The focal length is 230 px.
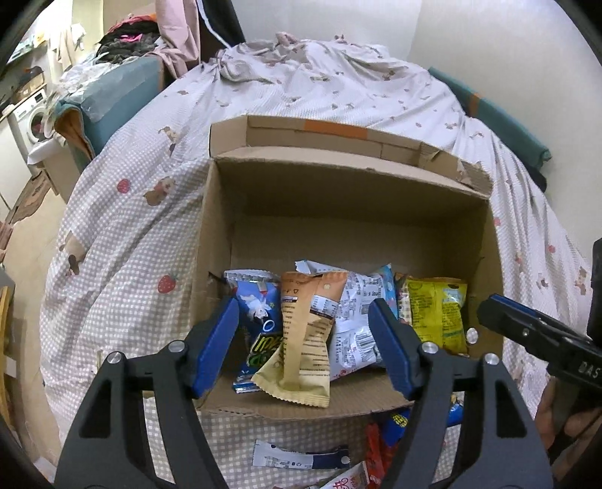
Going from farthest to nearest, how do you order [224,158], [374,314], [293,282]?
[293,282]
[224,158]
[374,314]

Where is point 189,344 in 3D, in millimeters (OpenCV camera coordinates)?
(-43, 39, 74)

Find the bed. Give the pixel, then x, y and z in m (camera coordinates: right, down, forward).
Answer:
[124,233], at (-0.240, -0.010, 0.246)

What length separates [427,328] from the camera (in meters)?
0.207

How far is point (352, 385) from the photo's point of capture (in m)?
0.170

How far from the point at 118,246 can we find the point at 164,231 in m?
0.073

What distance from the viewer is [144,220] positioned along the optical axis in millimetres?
262

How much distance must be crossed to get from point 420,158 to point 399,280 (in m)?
0.225

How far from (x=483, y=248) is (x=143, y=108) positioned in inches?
26.17

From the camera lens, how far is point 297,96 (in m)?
0.634

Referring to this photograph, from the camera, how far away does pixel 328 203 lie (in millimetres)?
230

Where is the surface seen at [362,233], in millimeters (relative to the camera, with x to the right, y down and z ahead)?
(71, -9, 268)

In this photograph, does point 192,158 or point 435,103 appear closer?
point 192,158

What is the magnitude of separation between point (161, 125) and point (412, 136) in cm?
58.4

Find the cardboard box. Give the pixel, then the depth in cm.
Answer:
(218, 225), 18.2 cm

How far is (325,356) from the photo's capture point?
0.504ft

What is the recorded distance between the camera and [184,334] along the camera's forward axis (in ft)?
0.676

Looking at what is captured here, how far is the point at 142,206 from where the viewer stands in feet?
0.868
